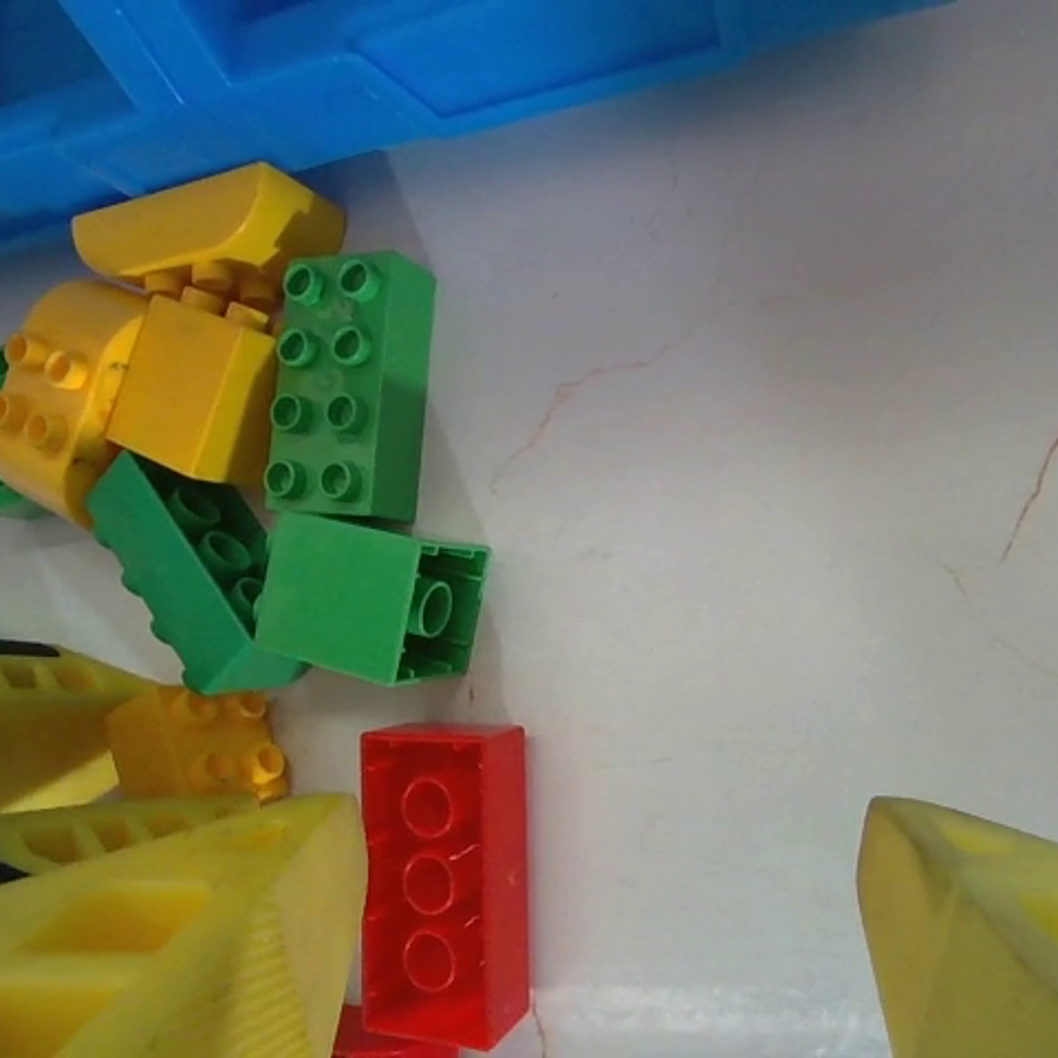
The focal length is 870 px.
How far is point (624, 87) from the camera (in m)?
0.182
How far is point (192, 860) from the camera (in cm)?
7.4
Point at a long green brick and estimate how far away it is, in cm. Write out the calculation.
Location: (188, 538)
Edge pixels: (129, 453), (274, 687)
Apparent size = sqrt((274 - 129)^2 + (687 - 453)^2) = 275 px
Actual size ≈ 6.8 cm
Depth = focal length * actual size / apparent size = 870 * 6.8 / 275 = 21.5 cm
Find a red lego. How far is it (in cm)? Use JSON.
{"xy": [441, 783], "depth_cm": 18.6}
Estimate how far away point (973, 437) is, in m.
0.174
